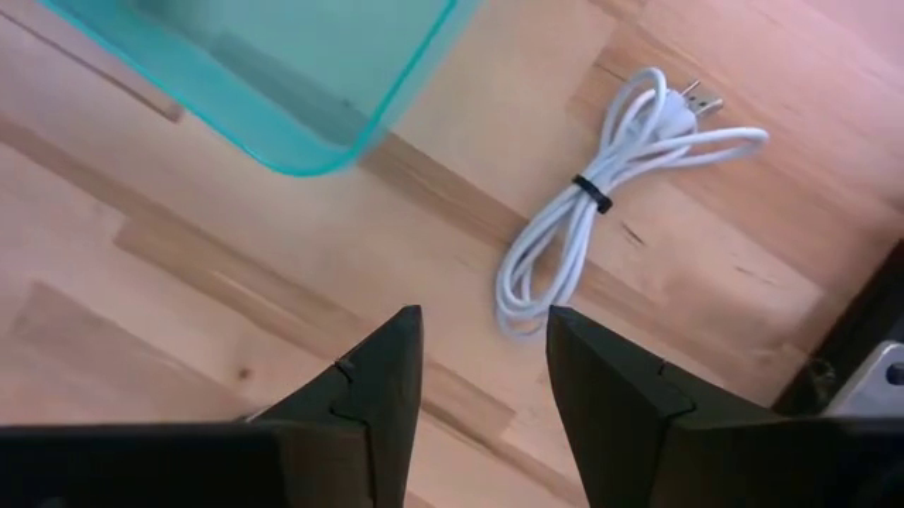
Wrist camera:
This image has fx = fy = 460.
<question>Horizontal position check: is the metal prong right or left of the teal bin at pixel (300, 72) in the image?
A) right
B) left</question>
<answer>A)</answer>
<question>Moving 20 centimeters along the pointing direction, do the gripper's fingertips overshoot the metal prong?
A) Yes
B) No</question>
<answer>A)</answer>
